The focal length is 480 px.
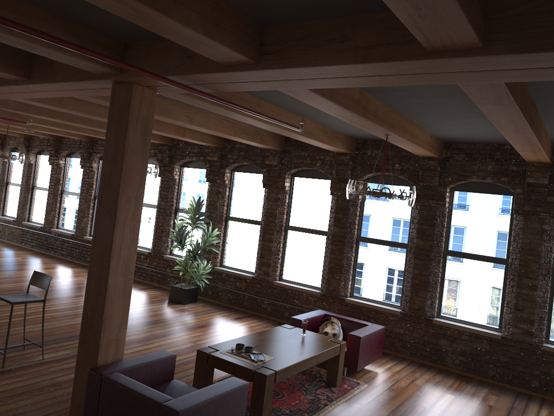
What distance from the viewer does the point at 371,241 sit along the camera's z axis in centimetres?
809

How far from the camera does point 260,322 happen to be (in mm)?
8555

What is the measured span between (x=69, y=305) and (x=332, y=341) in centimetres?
478

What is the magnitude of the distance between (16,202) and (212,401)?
42.5 ft

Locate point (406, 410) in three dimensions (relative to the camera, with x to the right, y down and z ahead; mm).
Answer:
(1476, 2555, 5461)

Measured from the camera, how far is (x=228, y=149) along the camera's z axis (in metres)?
9.75

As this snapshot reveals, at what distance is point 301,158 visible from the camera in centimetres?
878

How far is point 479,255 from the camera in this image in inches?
282

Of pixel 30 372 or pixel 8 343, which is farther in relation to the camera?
pixel 8 343

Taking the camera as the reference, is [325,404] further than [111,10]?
Yes

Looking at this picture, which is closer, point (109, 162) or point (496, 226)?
point (109, 162)

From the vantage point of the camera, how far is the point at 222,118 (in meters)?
7.49

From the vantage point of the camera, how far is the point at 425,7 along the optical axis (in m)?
2.11

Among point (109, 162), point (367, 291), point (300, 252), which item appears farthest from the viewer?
point (300, 252)

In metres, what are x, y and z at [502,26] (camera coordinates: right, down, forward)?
(1.16, -0.82, 2.47)

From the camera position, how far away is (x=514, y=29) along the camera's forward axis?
2440 mm

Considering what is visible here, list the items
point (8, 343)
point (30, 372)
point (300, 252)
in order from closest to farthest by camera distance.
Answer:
point (30, 372), point (8, 343), point (300, 252)

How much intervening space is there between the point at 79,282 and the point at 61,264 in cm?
214

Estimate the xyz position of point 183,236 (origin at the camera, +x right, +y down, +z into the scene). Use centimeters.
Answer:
(-181, 97, 922)

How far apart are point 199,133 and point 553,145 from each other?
19.4ft

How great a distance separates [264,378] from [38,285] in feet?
10.1

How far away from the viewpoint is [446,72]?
2882 mm

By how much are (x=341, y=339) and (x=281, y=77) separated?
428 centimetres
